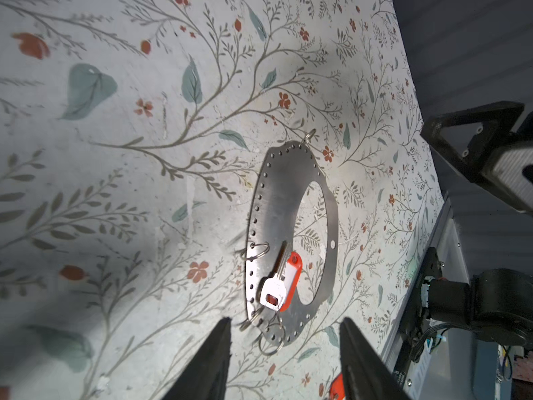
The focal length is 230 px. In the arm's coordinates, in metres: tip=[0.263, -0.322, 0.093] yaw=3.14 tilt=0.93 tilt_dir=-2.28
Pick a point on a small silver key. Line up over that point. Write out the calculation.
Small silver key: at (274, 288)
Spot straight below the gripper: (204, 301)
Offset right in the image: about 0.057 m
Offset up in the image: about 0.002 m
Image right, in the arm's axes = (cos(yaw), sin(yaw)) = (cos(3.14), sin(3.14)) = (-1.000, 0.002)
Image up, in the arm's axes = (-sin(yaw), cos(yaw)) = (-0.002, -1.000)
Move = offset right * image right + offset up * image up = 0.057 * (-1.000, 0.002) + 0.002 * (-0.002, -1.000) = (-0.057, -0.002) m
Goal = tip + move = (0.263, -0.322) + (-0.057, -0.002) = (0.206, -0.324) m
Length of the move = sqrt((-0.057)^2 + (-0.002)^2) = 0.057 m
Lined up before the move (within 0.02 m)? 0.057 >= 0.02, so no
